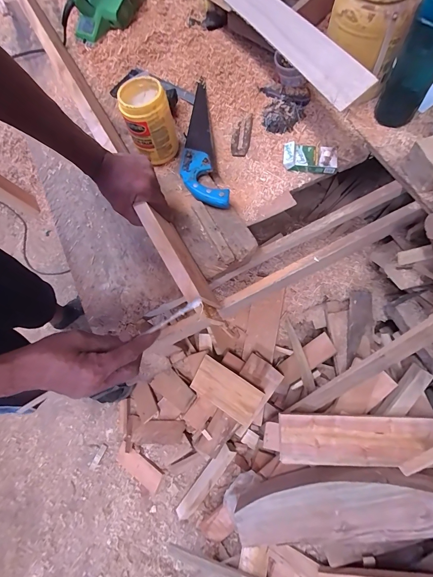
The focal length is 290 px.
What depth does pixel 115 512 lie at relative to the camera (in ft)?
3.481

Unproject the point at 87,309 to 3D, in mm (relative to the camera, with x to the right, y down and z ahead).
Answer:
(-254, 40, 580)

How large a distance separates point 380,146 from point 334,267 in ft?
1.241

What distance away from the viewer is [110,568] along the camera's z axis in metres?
1.006

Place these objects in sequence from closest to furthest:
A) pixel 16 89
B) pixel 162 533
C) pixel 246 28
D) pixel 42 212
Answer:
pixel 16 89, pixel 246 28, pixel 162 533, pixel 42 212

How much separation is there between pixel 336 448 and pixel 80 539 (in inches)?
37.70

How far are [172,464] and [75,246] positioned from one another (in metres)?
0.810

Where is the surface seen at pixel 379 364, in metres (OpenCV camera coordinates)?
(0.364, 0.168, 0.662)

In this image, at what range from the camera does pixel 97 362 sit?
14.14 inches

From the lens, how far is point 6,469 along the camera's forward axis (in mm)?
1139

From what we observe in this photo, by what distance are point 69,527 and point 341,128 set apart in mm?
1531

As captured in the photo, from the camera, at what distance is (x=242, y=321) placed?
100.8 centimetres

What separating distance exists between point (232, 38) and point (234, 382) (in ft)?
3.257

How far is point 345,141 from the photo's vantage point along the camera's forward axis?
685 mm

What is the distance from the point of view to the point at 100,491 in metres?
1.096

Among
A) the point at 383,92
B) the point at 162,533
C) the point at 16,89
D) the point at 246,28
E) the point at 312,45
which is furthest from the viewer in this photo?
the point at 162,533

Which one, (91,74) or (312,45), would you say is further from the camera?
(91,74)

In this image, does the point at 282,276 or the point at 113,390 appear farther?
the point at 113,390

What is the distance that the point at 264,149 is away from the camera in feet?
2.267

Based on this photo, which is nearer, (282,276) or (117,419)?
(282,276)

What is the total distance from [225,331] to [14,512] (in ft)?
3.322

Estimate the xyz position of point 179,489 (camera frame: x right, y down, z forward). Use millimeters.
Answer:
(-124, 674, 1005)

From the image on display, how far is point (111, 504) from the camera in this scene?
107.2 cm
